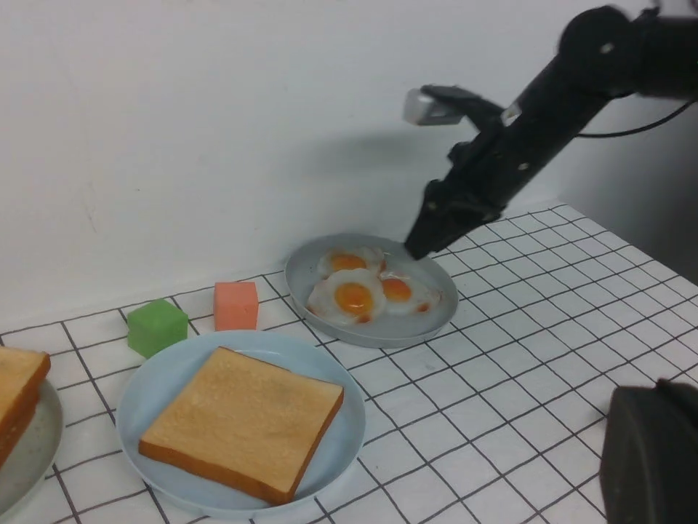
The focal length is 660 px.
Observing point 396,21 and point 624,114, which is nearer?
point 396,21

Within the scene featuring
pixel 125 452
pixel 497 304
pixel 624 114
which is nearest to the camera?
pixel 125 452

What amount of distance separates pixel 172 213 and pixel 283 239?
13.6cm

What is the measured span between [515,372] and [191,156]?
0.374 meters

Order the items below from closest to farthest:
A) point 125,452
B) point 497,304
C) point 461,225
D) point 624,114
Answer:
point 125,452 < point 461,225 < point 497,304 < point 624,114

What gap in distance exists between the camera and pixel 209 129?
0.603m

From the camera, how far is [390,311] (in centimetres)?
69.1

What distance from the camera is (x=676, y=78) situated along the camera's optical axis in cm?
44.0

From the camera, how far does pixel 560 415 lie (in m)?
0.606

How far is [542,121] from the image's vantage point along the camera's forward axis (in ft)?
1.639

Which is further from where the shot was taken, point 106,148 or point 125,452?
point 106,148

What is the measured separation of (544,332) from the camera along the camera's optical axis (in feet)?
2.358

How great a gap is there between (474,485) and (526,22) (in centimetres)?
53.0

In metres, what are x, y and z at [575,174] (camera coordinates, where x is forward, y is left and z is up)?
(1.003, -0.352, 0.137)

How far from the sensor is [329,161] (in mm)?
704

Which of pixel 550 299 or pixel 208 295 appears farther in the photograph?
pixel 550 299

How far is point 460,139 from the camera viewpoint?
31.66 inches

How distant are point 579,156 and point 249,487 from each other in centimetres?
74.2

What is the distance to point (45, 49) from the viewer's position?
496 millimetres

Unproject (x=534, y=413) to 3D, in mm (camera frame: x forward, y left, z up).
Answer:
(604, -173, -142)

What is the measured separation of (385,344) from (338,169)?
203 millimetres

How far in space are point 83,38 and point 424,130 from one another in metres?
0.382

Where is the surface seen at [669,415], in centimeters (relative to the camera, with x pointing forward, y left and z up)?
(9.8, -4.9, -2.4)
